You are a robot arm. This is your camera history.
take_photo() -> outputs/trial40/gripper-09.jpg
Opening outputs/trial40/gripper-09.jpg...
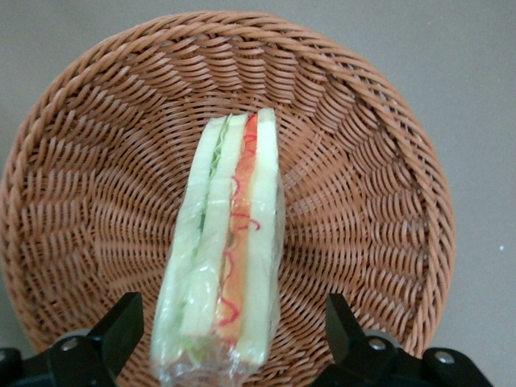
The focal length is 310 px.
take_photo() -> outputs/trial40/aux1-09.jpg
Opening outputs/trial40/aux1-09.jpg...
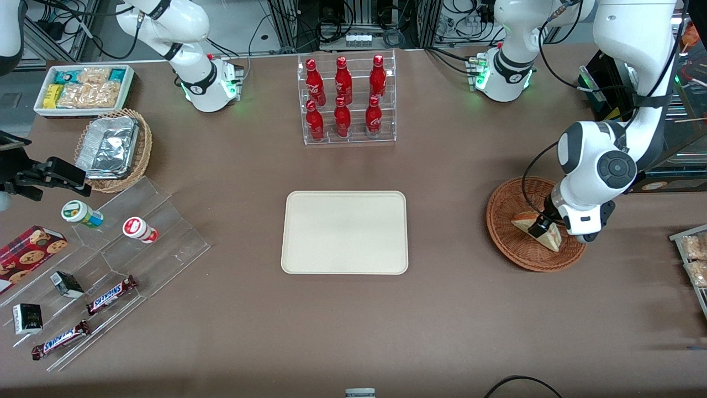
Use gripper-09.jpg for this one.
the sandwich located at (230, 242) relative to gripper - 0.1 inches left; 1.3 inches up; 0.5 inches back
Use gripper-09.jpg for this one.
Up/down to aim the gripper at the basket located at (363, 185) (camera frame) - Up
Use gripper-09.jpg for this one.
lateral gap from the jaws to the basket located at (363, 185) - 3.4 inches right
